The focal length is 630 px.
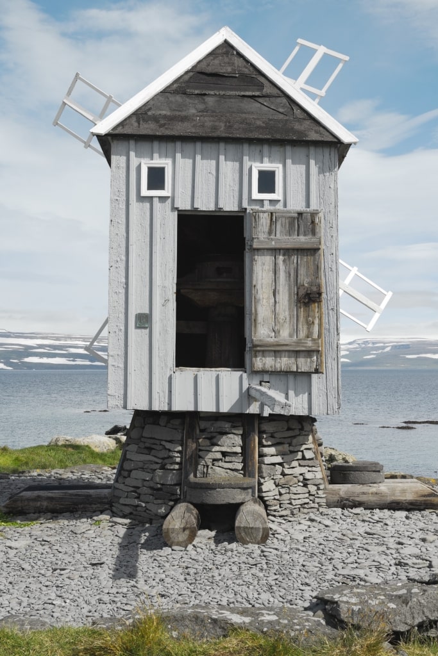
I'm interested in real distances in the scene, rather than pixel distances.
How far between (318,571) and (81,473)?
28.5 ft

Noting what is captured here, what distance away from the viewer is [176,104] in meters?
10.2

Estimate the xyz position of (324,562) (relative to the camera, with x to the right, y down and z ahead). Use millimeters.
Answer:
(1409, 3120, 8359)

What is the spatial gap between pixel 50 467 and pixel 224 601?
36.6 feet

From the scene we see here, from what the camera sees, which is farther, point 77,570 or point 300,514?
point 300,514

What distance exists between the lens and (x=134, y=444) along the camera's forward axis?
10625mm

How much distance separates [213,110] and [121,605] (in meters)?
7.38

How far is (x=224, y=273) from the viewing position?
11.5 m

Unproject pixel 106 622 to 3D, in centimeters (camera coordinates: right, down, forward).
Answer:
(-115, 303, 645)

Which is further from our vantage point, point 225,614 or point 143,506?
point 143,506

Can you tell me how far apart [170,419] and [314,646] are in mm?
5093

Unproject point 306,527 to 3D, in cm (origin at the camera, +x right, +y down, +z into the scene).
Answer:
(136, 309, 972)

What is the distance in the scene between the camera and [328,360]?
995 cm

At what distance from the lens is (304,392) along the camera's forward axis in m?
9.88

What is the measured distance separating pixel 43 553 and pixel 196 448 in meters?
2.74

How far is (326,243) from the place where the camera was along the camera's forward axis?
33.0ft

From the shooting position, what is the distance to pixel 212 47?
33.6 feet

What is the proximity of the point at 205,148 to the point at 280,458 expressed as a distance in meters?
5.15

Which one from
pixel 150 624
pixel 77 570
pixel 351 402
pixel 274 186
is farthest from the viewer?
pixel 351 402

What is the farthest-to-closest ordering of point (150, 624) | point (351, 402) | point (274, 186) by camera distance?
point (351, 402) > point (274, 186) > point (150, 624)

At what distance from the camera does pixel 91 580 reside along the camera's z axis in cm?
805

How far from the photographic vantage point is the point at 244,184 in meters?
9.98

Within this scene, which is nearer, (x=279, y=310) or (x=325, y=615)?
(x=325, y=615)
